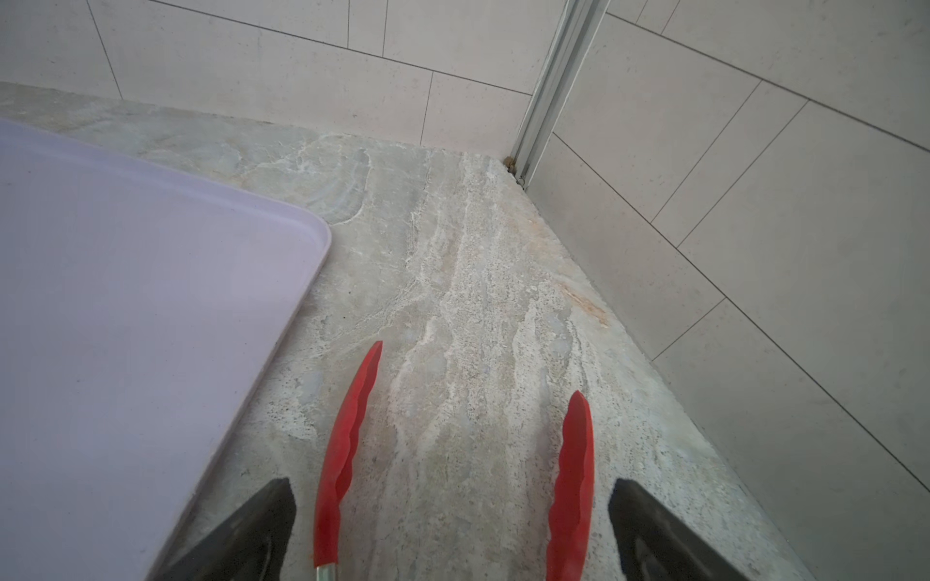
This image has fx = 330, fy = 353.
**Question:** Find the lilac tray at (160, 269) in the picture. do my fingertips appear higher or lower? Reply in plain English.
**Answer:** In the picture, the fingertips appear lower than the lilac tray at (160, 269).

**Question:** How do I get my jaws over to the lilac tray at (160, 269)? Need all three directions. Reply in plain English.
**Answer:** 167 mm to the left, 23 mm up and 124 mm forward in the gripper frame.

